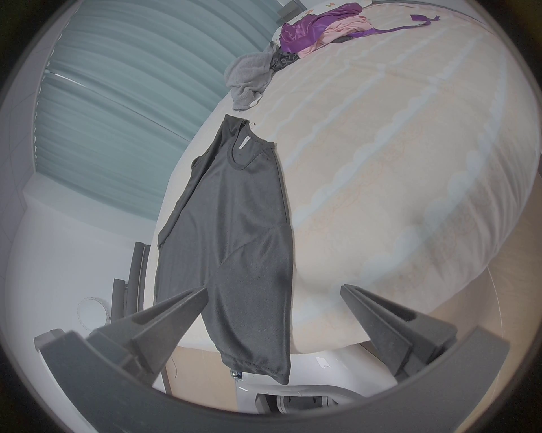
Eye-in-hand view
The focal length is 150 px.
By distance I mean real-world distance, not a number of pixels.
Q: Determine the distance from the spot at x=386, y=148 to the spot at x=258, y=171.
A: Around 159 millimeters.
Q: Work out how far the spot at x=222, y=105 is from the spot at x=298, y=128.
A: Around 915 millimeters.
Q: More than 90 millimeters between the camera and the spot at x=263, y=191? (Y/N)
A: Y.
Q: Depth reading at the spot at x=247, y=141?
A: Around 270 millimeters.
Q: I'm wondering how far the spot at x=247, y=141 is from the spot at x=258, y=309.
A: Around 281 millimeters.
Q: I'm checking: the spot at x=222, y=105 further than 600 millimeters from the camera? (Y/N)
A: Y.
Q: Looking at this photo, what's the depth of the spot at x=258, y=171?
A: Around 205 millimeters.
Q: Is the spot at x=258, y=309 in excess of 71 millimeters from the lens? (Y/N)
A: Y.
